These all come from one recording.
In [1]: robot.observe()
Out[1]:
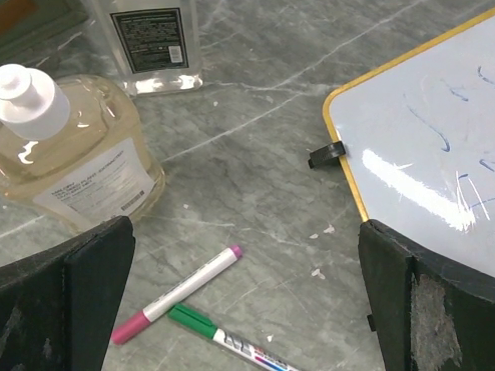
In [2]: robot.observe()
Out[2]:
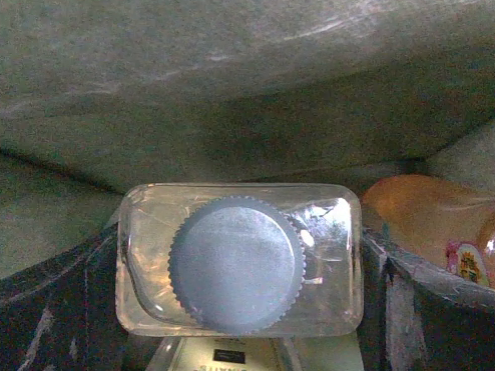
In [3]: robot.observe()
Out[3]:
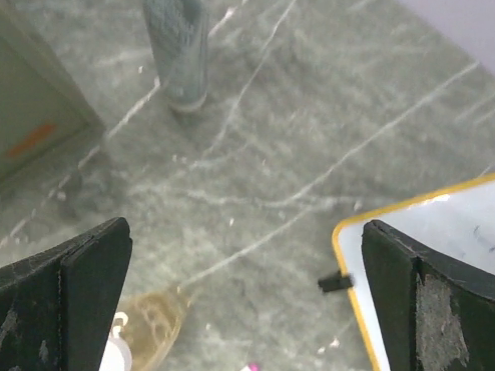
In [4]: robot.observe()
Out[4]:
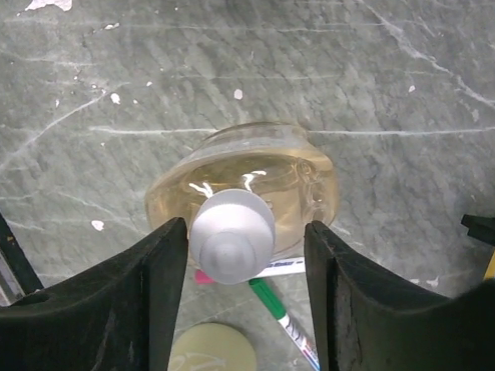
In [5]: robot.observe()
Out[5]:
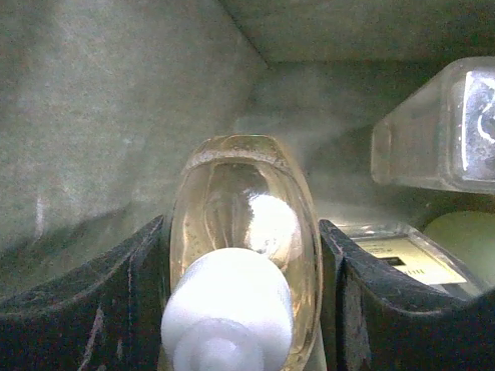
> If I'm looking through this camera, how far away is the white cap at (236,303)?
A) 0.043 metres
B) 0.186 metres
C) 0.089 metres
C
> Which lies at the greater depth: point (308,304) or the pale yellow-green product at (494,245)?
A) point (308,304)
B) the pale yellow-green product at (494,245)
B
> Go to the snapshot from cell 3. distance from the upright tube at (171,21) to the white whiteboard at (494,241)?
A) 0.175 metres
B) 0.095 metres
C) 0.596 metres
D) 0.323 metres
D
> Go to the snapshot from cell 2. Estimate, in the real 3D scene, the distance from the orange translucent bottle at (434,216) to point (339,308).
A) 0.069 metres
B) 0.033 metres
A
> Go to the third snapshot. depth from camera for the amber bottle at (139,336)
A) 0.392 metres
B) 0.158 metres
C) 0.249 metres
C
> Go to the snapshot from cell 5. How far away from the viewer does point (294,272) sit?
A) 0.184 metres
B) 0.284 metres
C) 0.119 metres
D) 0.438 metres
C
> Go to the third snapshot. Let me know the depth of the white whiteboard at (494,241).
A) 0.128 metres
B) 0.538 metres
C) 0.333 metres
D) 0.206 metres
C
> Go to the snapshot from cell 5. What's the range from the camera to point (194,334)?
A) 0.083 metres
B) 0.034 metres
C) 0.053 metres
A
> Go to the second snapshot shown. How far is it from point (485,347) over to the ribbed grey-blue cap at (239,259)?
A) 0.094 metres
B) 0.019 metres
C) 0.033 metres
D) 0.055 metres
D
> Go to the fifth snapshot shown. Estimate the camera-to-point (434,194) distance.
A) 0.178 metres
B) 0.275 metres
B
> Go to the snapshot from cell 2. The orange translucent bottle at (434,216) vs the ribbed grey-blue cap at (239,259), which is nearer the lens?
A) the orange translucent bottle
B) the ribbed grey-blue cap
B
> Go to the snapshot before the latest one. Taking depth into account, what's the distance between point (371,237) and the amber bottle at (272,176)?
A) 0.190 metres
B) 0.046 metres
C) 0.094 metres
A
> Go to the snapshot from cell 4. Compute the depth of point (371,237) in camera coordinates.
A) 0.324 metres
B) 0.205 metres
A
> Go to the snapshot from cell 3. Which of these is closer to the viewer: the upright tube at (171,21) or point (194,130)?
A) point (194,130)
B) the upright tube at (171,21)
B
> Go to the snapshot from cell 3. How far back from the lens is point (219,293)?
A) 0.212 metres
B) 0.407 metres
B
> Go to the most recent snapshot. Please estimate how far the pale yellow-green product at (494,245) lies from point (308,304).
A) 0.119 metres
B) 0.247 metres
A
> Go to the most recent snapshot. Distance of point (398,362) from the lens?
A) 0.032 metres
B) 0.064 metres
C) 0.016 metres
B
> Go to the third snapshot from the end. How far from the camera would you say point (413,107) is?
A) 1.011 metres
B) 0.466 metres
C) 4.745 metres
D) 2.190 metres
B
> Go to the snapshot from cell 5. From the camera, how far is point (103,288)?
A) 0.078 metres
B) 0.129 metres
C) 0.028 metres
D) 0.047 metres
A
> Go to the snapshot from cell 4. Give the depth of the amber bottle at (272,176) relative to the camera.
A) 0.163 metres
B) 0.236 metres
A
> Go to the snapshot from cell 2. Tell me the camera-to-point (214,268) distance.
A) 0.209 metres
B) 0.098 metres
B
